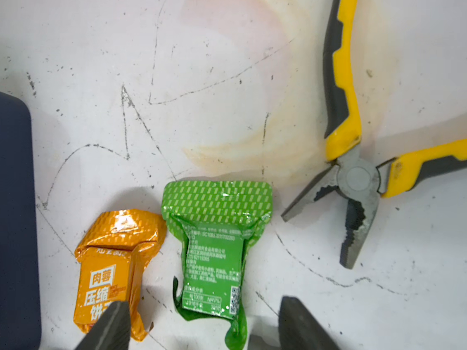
If the orange packet @ 119,247 were moved farther out on its current side of the gripper, which way would it go in the image, left or right? Answer: left
If the green packet @ 218,214 shifted slightly left in the frame, would the horizontal distance between the green packet @ 218,214 and the orange packet @ 119,247 shrink? Answer: yes
